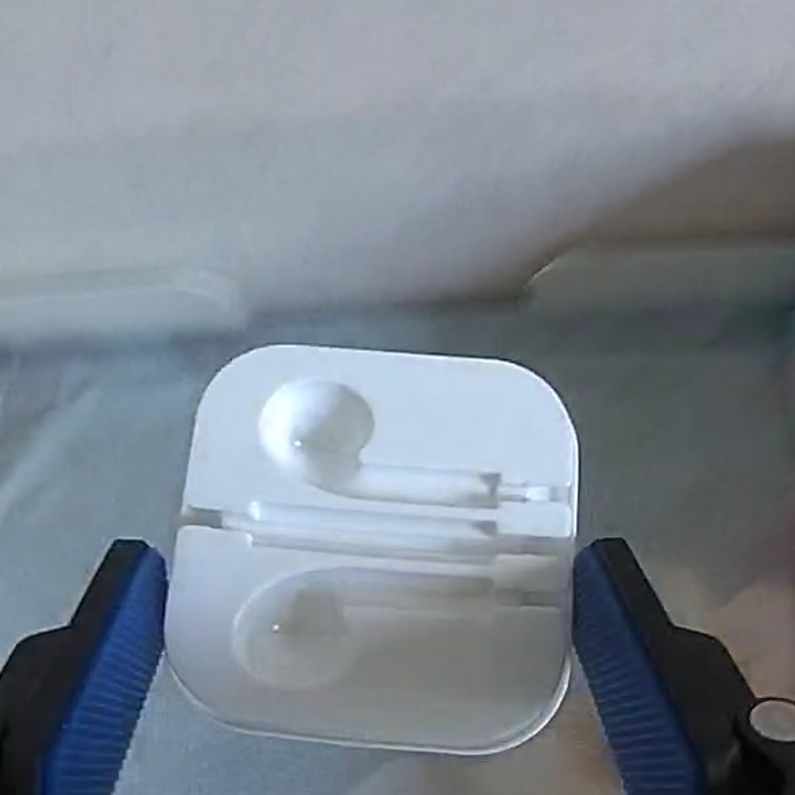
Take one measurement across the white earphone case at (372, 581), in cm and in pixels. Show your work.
Physical span ≈ 5.8 cm
Opposite edges: (359, 747), (391, 351)
Apparent span = √((391 − 359)² + (747 − 351)²) = 397 px
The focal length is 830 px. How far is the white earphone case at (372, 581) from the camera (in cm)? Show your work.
Distance from the camera = focal length × physical span ÷ apparent span = 830 × 5.8 ÷ 397 = 12.1 cm
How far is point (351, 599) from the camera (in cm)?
11.1
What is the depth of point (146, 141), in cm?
22.1
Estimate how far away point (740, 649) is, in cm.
22.1
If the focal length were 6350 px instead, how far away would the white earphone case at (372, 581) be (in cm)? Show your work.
Distance from the camera = focal length × physical span ÷ apparent span = 6350 × 5.8 ÷ 397 = 92.8 cm
